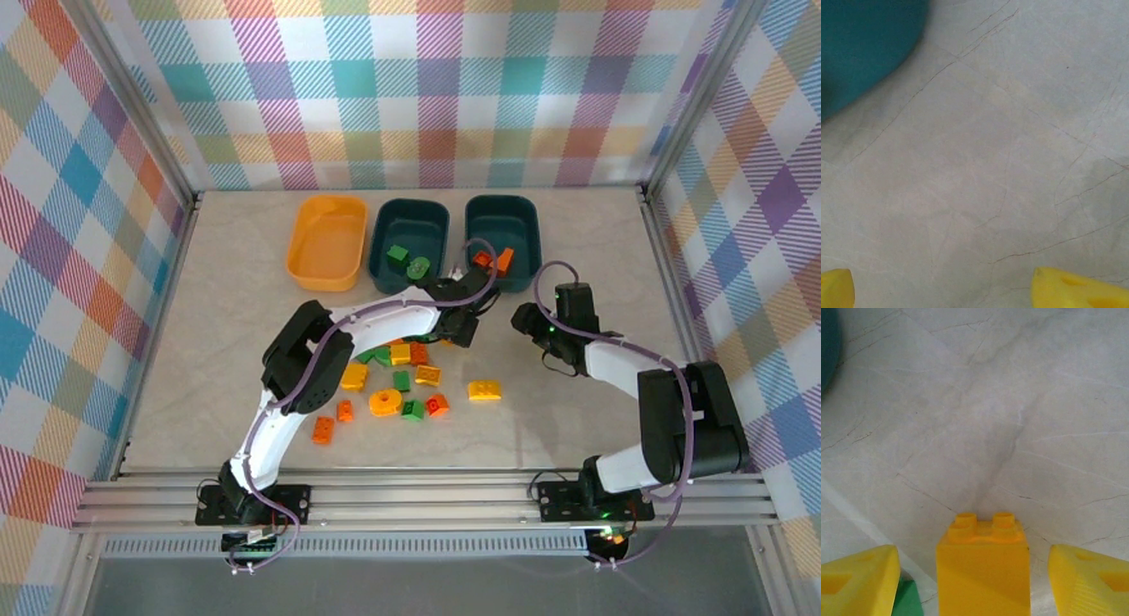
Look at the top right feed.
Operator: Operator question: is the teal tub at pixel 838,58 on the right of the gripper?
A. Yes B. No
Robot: B.
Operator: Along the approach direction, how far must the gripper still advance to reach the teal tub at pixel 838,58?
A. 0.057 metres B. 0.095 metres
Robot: A.
